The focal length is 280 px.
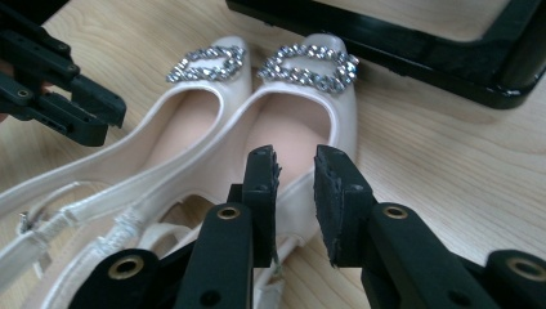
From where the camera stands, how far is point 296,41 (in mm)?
239

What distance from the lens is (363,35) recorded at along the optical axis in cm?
20.4

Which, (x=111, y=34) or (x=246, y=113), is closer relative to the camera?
(x=246, y=113)

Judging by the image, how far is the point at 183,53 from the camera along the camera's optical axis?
282mm

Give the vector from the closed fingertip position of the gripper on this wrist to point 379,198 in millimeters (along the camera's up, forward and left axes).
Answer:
(-17, 50, -54)

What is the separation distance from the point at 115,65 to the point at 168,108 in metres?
0.163

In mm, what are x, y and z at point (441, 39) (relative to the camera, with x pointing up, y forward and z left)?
(76, 183, -112)

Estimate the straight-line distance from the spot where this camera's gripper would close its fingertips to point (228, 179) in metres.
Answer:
0.073

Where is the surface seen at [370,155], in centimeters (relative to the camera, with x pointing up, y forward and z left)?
(0.0, 17.6, -6.2)

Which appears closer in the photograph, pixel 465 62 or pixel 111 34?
pixel 465 62

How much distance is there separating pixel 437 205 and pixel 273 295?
0.336 feet

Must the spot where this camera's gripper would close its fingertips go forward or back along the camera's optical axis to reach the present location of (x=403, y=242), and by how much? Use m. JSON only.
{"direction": "back", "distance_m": 0.051}

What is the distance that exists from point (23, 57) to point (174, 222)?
152 mm

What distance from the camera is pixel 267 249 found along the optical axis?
76 millimetres

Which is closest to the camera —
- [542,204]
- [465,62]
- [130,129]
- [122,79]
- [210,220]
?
[210,220]

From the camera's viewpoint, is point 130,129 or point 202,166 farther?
point 130,129

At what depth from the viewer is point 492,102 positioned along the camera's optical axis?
6.38 inches

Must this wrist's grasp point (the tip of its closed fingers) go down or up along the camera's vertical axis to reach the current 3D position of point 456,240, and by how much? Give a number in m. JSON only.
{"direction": "down", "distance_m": 0.035}

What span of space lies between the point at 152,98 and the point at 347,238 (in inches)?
9.67

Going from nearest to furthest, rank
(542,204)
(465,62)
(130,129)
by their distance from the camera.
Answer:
(542,204), (465,62), (130,129)

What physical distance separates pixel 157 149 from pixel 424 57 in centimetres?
19.3

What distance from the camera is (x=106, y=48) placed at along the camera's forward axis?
0.334 m

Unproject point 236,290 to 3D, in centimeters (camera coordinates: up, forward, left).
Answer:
(-2.4, 4.9, 0.6)

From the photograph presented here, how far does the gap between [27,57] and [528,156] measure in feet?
1.031

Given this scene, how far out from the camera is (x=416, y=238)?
62mm

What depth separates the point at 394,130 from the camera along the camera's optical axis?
178 millimetres

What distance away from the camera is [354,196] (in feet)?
0.240
